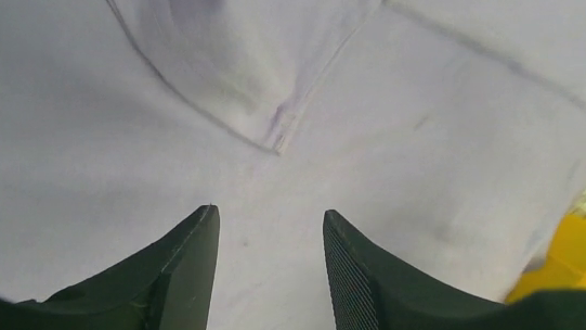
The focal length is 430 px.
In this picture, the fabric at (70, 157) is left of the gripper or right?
Left, I think.
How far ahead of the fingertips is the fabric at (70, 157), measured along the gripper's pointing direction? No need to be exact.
I'd say 3 centimeters.
